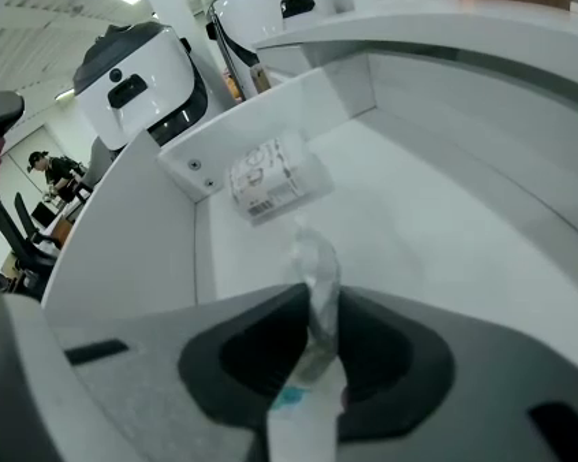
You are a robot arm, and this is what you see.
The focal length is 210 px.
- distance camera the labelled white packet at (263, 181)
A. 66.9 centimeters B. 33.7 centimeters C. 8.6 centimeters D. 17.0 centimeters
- D
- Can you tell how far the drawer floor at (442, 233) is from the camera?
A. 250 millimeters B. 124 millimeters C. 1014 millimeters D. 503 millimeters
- B
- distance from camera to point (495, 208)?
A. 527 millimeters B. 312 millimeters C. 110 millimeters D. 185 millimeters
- C
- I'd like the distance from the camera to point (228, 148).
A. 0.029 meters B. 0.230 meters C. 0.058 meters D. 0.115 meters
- B
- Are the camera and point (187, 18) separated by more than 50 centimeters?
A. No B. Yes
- B
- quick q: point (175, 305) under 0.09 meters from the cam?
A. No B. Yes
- A
